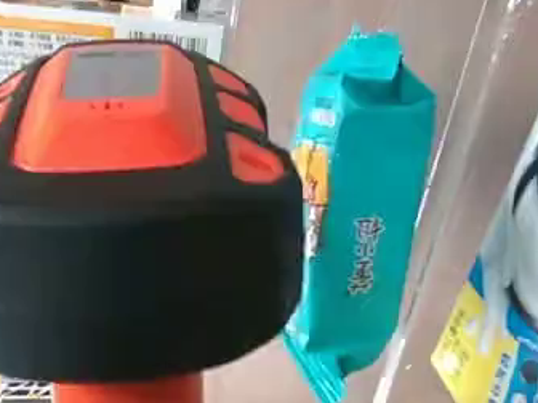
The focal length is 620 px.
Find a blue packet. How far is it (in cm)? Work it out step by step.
Location: (361, 149)
Edge pixels: (316, 394), (382, 32)
Apparent size = √((382 − 316)² + (394 − 32)²) = 368 px
True size ≈ 12.2 cm
Depth = focal length × true size ÷ apparent size = 620 × 12.2 ÷ 368 = 20.6 cm
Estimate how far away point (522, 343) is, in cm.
16.7
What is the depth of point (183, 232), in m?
0.08
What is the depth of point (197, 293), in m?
0.08
